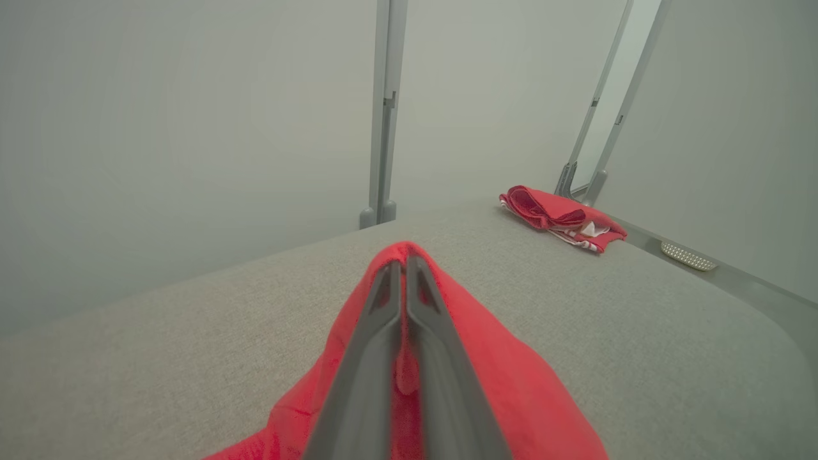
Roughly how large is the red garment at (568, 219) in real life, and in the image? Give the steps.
Physical span ≈ 18.2 cm
Edges: (504, 194), (617, 239)
Apparent span = √((617 − 504)² + (239 − 194)²) = 122 px
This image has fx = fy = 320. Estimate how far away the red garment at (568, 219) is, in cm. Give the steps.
Distance = focal length × physical span ÷ apparent span = 320 × 18.2 ÷ 122 = 47.7 cm
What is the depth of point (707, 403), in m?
0.245
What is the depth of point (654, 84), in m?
1.018
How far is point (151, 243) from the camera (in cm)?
50.0
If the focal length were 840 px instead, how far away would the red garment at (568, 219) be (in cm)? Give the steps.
Distance = focal length × physical span ÷ apparent span = 840 × 18.2 ÷ 122 = 125.3 cm
